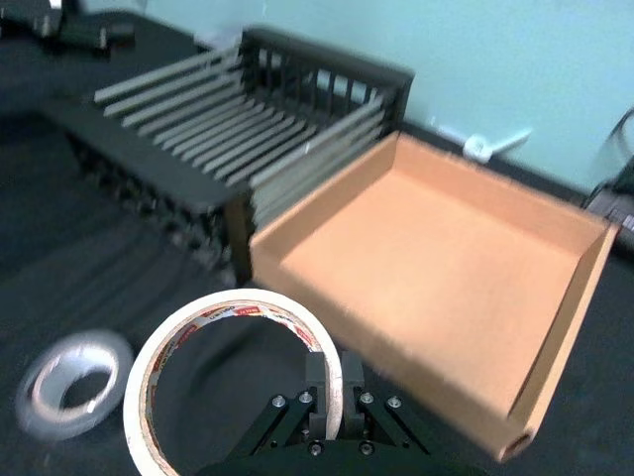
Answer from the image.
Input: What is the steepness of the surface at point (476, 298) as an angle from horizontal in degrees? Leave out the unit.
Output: 0
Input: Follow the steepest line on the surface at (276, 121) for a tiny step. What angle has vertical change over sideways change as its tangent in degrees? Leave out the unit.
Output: 3
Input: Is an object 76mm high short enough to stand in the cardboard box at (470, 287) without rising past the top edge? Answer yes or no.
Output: No
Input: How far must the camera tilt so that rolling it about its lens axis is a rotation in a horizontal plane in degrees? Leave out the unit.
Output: 46
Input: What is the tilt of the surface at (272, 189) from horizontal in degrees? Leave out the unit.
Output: 87
